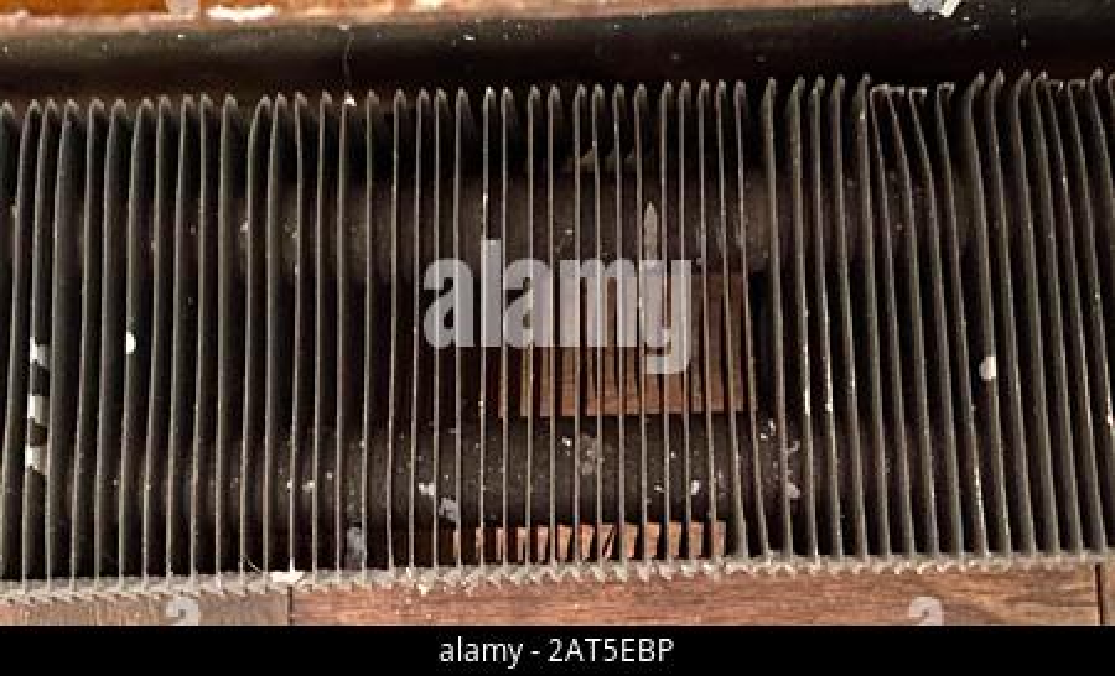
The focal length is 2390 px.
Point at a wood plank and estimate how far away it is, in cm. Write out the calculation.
Position in the image: (732, 598)
Endpoints: (293, 605), (1096, 598)
Span in pixels = sqrt((1096 - 293)**2 + (605 - 598)**2) = 803 px
Physical span ~ 23.0 cm
Distance from the camera = focal length * physical span / span in pixels = 2390 * 23.0 / 803 = 68.5 cm
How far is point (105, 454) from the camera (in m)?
0.60
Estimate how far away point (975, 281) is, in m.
0.60
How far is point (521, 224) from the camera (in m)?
0.60
